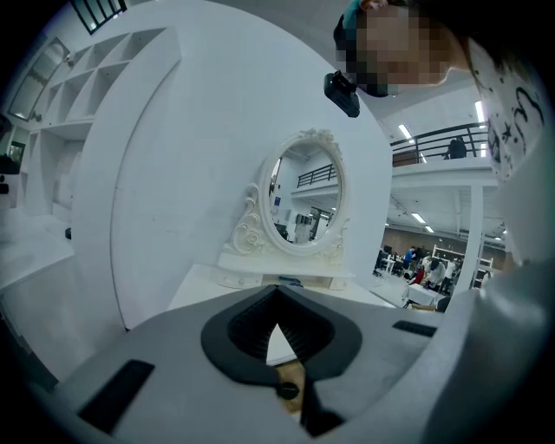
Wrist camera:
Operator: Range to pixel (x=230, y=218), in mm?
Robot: approximately 590 mm
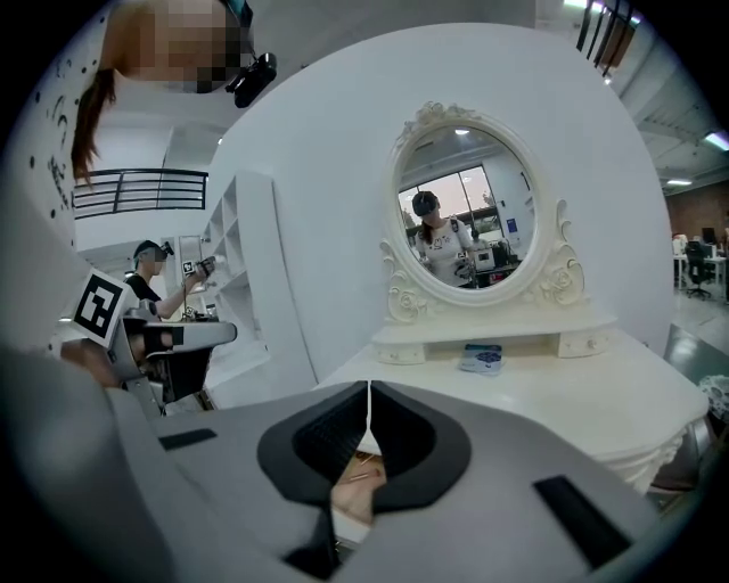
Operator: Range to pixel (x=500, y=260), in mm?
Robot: approximately 452 mm
